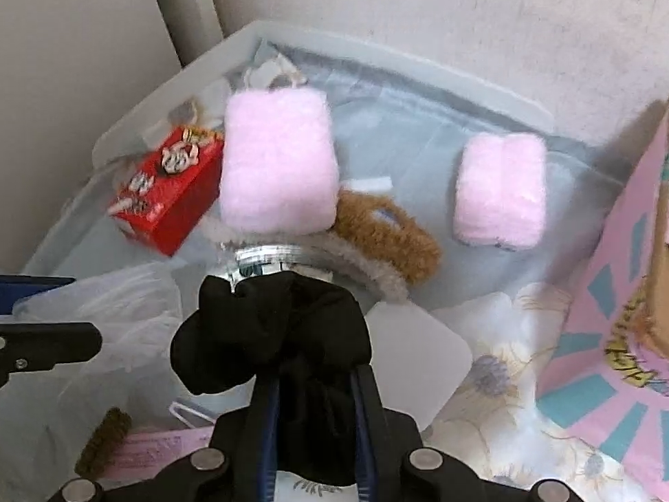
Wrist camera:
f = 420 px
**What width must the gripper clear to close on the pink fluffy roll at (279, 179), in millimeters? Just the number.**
49

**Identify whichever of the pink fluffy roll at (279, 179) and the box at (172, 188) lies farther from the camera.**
box

